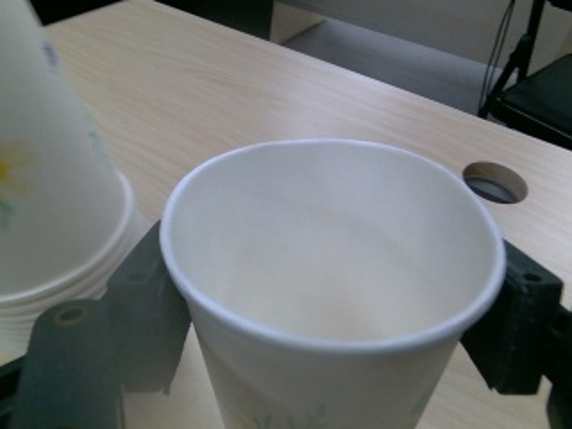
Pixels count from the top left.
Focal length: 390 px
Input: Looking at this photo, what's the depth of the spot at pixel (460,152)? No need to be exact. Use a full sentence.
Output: Seen from the camera, the spot at pixel (460,152) lies at a depth of 0.33 m.
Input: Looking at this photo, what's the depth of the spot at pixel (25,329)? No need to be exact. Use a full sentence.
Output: Seen from the camera, the spot at pixel (25,329) lies at a depth of 0.13 m.
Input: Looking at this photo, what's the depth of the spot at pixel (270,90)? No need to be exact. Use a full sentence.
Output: Seen from the camera, the spot at pixel (270,90) lies at a depth of 0.40 m.
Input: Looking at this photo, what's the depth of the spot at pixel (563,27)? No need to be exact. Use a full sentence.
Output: Seen from the camera, the spot at pixel (563,27) lies at a depth of 1.16 m.
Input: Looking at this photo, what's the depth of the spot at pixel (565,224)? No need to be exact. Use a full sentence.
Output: Seen from the camera, the spot at pixel (565,224) lies at a depth of 0.28 m.
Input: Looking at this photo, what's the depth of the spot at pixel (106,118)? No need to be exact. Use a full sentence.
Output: Seen from the camera, the spot at pixel (106,118) lies at a depth of 0.36 m.
